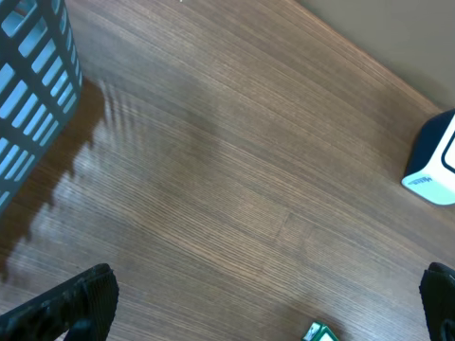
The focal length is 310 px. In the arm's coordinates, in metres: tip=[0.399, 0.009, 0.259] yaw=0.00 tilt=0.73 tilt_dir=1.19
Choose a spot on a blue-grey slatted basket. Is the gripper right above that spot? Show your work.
Blue-grey slatted basket: pixel (25, 75)
Going straight down, the gripper lands at: (193, 247)
Offset right in the picture ~ -0.129 m
Offset up in the picture ~ 0.116 m
Picture right, in the arm's axes = (cos(yaw), sin(yaw)) = (cos(0.00), sin(0.00)) = (1.000, 0.000)
Picture up, in the arm's axes = (-sin(yaw), cos(yaw)) = (0.000, 1.000)
Move = offset right * picture right + offset up * picture up = -0.129 * (1.000, 0.000) + 0.116 * (0.000, 1.000) = (-0.129, 0.116) m
Target = tip + move = (0.399, 0.009) + (-0.129, 0.116) = (0.270, 0.125) m
Length of the move = sqrt((-0.129)**2 + 0.116**2) = 0.173 m
Lined up (within 0.02 m)? 0.173 >= 0.02, so no
